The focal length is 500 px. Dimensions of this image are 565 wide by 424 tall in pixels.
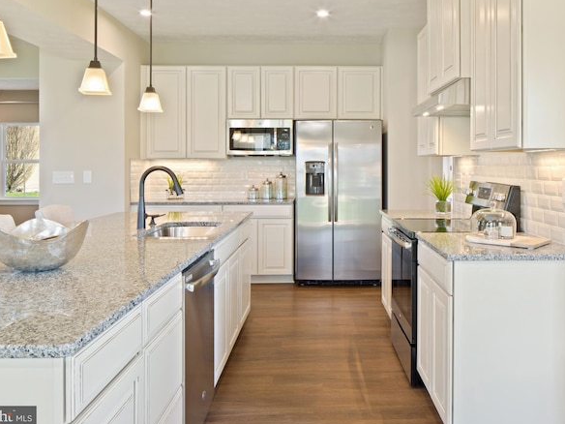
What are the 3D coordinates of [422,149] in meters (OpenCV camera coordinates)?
(1.21, -0.54, 4.37)

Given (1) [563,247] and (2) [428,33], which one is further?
(2) [428,33]

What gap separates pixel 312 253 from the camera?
17.8 ft

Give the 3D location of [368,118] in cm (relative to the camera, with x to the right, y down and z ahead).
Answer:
(95, -104, 560)

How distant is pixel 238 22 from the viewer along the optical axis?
507 centimetres

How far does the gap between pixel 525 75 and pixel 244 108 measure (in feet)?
12.6

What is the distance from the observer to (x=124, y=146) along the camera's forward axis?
16.9 ft

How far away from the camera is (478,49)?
2.68 m

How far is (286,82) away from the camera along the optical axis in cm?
563

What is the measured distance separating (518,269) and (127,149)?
13.6 ft

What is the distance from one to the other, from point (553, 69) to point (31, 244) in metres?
2.17

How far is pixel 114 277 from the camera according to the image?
167 cm

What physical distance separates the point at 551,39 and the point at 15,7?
3.27 meters

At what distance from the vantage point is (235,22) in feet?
16.6

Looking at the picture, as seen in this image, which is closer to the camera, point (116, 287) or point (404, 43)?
point (116, 287)

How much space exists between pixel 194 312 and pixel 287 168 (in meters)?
4.00

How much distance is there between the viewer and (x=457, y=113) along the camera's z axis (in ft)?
11.7

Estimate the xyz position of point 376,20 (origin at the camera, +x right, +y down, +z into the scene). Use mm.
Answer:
(941, -1907, 5013)

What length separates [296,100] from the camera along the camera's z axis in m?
5.63

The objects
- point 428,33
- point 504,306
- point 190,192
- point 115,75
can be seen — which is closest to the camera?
point 504,306

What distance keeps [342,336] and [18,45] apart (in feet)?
16.2

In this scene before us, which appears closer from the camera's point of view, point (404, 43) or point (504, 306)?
point (504, 306)

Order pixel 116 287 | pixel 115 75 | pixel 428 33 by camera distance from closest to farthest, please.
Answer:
pixel 116 287
pixel 428 33
pixel 115 75
